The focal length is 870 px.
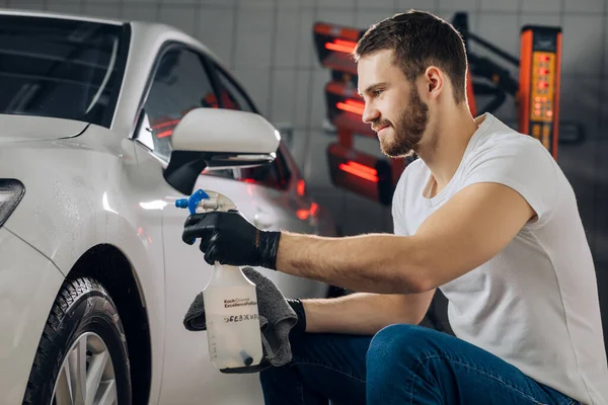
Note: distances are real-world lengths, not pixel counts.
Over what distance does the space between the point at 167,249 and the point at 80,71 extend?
1.82 ft

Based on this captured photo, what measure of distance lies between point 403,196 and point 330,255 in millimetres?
524

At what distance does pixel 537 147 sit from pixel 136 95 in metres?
0.93

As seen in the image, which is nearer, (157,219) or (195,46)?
(157,219)

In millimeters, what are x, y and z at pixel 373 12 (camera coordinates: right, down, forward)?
(639, -1748, 8000)

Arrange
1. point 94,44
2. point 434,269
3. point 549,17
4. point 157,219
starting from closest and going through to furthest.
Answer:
1. point 434,269
2. point 157,219
3. point 94,44
4. point 549,17

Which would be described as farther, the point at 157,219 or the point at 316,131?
the point at 316,131

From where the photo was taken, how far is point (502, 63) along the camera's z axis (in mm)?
7875

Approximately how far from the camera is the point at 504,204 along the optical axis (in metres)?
1.57

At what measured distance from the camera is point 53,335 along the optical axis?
1393 mm

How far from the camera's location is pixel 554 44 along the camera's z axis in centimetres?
508

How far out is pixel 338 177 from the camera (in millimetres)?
6246

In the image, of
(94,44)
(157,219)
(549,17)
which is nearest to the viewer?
(157,219)

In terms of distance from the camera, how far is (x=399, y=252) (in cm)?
155

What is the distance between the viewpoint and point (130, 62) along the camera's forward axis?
211 centimetres

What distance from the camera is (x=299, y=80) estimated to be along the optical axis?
8.00 metres

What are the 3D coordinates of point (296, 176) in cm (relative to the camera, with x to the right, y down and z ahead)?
(-3, -9, 319)

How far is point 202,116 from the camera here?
6.22ft

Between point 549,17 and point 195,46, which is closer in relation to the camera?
point 195,46

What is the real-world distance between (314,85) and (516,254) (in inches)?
252

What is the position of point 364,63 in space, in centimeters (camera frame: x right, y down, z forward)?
(13, -29, 184)

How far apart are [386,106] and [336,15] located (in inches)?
251

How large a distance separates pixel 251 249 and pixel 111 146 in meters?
0.44
